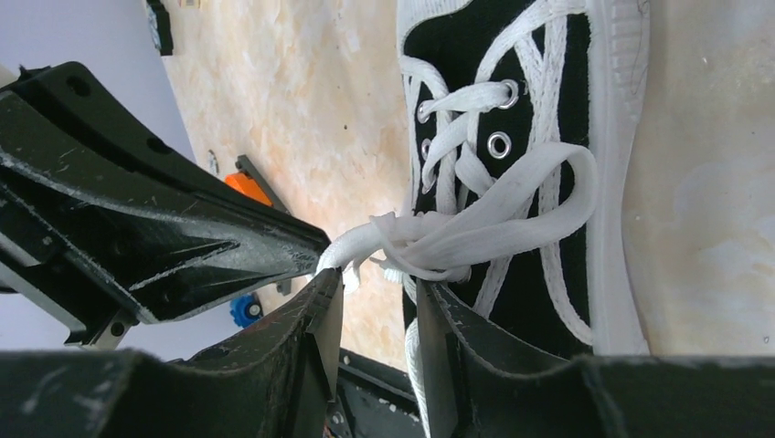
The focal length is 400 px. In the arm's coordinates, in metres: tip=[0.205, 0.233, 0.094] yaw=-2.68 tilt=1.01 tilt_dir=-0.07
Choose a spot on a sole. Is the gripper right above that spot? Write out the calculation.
Sole: pixel (617, 36)
Where the gripper would land: (514, 223)
Offset right in the image ≈ 0.043 m
Offset up in the image ≈ 0.084 m
Image right, in the arm's axes = (cos(yaw), sin(yaw)) = (cos(-2.68), sin(-2.68)) = (-0.895, -0.445)
Image up, in the arm's axes = (-sin(yaw), cos(yaw)) = (0.445, -0.895)
Move = offset right * image right + offset up * image up = 0.043 * (-0.895, -0.445) + 0.084 * (0.445, -0.895) = (-0.001, -0.094) m
Target = tip + move = (0.205, 0.233) + (-0.001, -0.094) = (0.204, 0.139) m
Length of the move = sqrt((-0.001)^2 + (-0.094)^2) = 0.094 m
Lined up (within 0.02 m)? 0.094 >= 0.02, so no
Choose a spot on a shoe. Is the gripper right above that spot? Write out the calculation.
Shoe: pixel (523, 70)
Where the gripper would land: (514, 223)
Offset right in the image ≈ 0.030 m
Offset up in the image ≈ 0.073 m
Image right, in the arm's axes = (cos(yaw), sin(yaw)) = (cos(-2.68), sin(-2.68)) = (-0.895, -0.445)
Image up, in the arm's axes = (-sin(yaw), cos(yaw)) = (0.445, -0.895)
Move = offset right * image right + offset up * image up = 0.030 * (-0.895, -0.445) + 0.073 * (0.445, -0.895) = (0.006, -0.079) m
Target = tip + move = (0.205, 0.233) + (0.006, -0.079) = (0.211, 0.154) m
Length of the move = sqrt(0.006^2 + (-0.079)^2) = 0.079 m
Lined up (within 0.02 m)? 0.079 >= 0.02, so no
